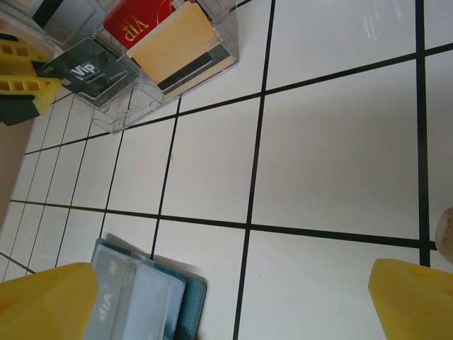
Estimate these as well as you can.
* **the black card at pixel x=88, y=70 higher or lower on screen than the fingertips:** Higher
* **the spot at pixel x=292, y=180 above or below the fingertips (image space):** Above
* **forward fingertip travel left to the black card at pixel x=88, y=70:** 231 mm
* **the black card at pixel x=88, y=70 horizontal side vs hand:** Left
